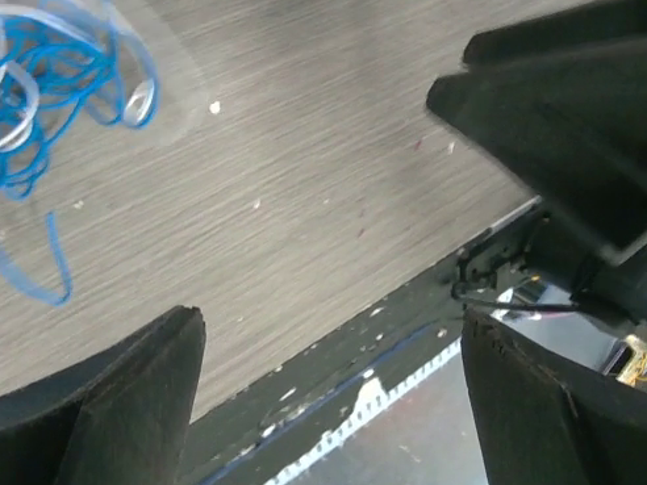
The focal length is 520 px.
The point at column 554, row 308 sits 457 mm from the camera.
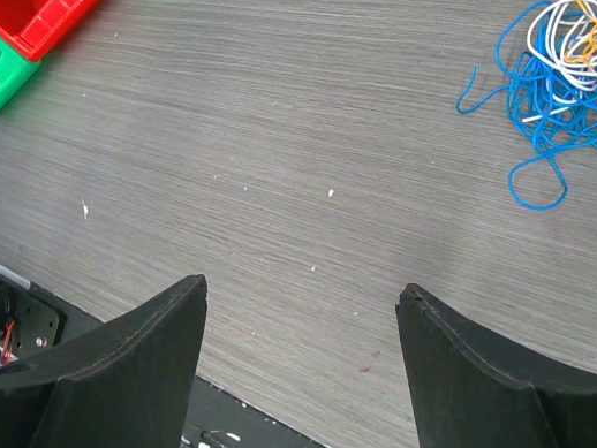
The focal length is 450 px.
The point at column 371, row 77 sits 356 mm from the camera.
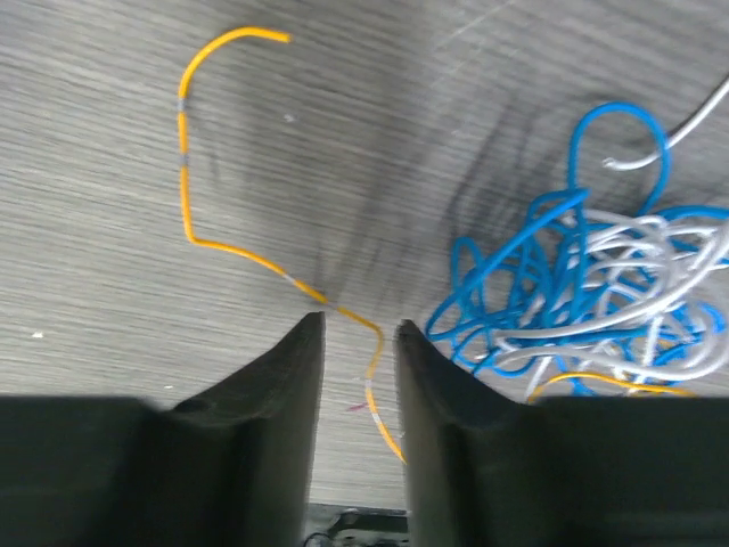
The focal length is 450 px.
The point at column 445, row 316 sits 160 mm from the camera.
